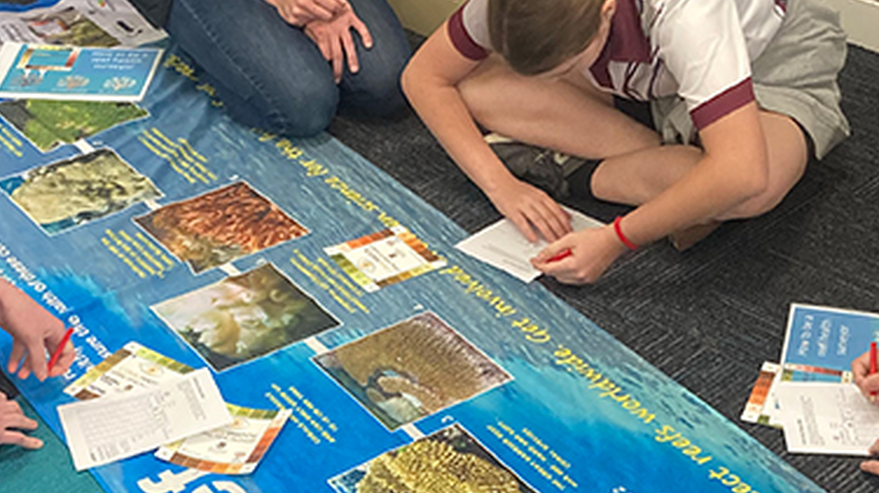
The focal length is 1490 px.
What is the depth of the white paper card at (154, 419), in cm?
210.4
